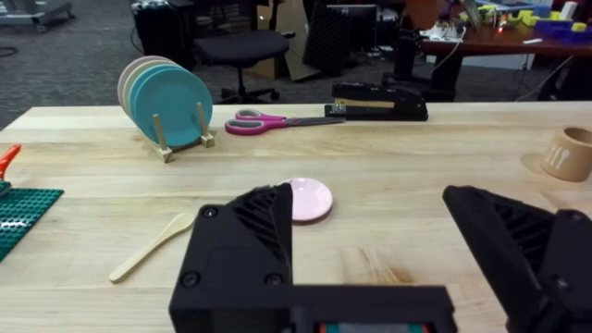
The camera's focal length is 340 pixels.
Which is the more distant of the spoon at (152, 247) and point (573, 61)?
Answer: Point (573, 61).
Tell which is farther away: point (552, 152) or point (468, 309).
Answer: Point (552, 152).
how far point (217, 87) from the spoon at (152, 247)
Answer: 258.7 cm.
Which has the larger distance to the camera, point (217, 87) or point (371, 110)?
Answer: Point (217, 87).
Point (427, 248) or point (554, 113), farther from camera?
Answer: Point (554, 113).
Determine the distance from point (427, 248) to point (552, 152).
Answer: 26.1 cm.
